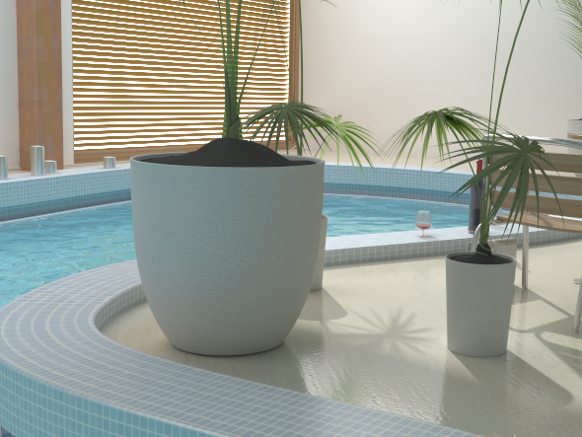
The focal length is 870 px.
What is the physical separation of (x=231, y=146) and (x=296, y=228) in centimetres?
36

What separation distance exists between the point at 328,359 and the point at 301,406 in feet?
2.19

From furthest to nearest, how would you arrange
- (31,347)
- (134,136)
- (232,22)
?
(232,22) → (134,136) → (31,347)

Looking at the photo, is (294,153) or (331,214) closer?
(331,214)

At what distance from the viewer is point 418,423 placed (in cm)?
215

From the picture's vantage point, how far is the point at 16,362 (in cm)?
263

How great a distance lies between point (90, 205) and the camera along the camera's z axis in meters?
8.46

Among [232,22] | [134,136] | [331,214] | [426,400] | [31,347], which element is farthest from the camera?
[232,22]

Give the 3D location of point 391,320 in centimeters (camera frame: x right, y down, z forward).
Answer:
(39, 40, 343)

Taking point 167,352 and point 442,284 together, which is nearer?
point 167,352

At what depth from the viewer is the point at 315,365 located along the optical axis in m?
2.86

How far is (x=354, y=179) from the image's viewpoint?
31.6ft

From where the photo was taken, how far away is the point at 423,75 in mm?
11766

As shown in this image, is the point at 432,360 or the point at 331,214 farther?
the point at 331,214

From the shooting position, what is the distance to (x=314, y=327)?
130 inches

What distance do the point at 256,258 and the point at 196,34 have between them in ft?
30.4

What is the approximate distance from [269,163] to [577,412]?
1.23m

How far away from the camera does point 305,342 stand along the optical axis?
3.12m

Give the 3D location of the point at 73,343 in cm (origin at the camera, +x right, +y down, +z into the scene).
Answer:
(-68, 39, 282)

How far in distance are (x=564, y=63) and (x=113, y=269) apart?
810cm

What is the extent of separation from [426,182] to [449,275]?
6.33 metres

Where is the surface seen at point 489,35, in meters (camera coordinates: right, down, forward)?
(2.57, -2.38, 11.13)

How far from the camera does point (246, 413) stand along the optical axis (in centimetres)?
222
